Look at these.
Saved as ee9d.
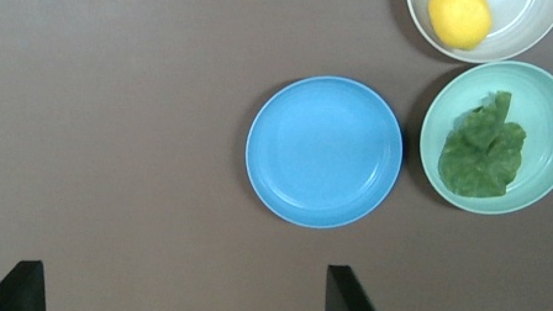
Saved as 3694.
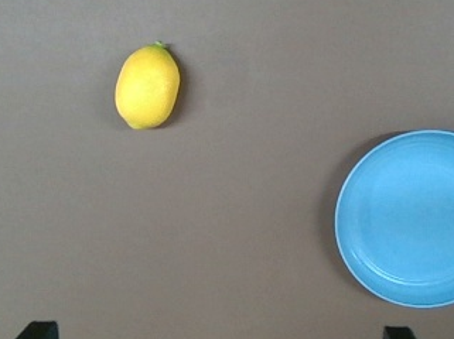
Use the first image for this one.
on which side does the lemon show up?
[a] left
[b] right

[b]

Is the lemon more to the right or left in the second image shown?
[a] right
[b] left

[b]

